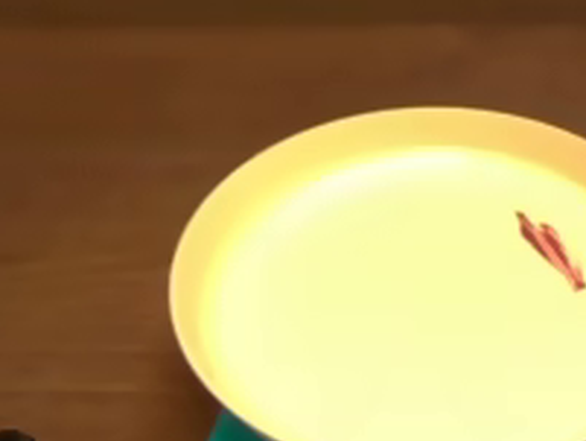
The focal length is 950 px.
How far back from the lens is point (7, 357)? roughly 15.3 in
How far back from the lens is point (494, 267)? roughly 14.2 in
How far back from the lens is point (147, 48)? roughly 24.5 in
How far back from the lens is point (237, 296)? roughly 13.9 in
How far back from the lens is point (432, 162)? roughly 15.7 in
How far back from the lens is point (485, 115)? roughly 15.6 in
